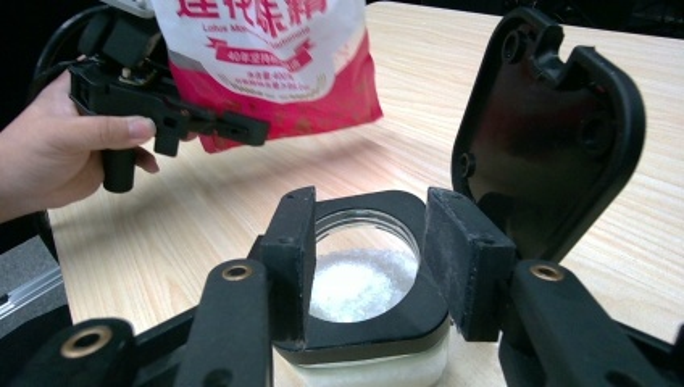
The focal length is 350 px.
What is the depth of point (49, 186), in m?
0.252
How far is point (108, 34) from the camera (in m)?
0.230
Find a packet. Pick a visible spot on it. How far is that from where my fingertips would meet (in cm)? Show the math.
Where the fingertips would meet: pixel (369, 213), depth ≈ 11.2 cm
Packet: pixel (271, 60), depth ≈ 23.4 cm
Ahead = object depth - fingertip depth = 23.4 - 11.2 = 12.2 cm
Right of the fingertips ≈ -5.5 cm
Down from the fingertips ≈ -9.5 cm
Straight-line distance = sqrt(ahead^2 + right^2 + down^2) = sqrt(12.2^2 + (-5.5)^2 + (-9.5)^2) = 16.4 cm
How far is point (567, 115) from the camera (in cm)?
8.7
